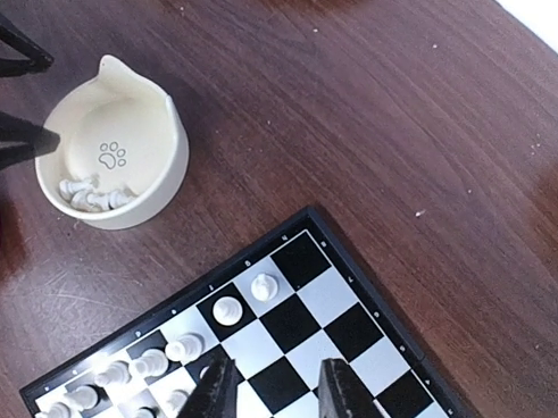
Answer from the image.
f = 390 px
Q1. For the bowl at (118, 124), what's the left/right correction for the gripper?
(A) 13.5 centimeters left (B) 13.5 centimeters right
A1. A

Q2. Estimate the straight-line distance from the gripper tips to the board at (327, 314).
(A) 16.9 centimeters (B) 10.5 centimeters (C) 6.5 centimeters (D) 4.0 centimeters
A2. A

Q3. find the forward offset of the bowl at (118, 124) from the fingertips along the approach axis
(A) 24.3 centimeters (B) 45.4 centimeters
A3. A

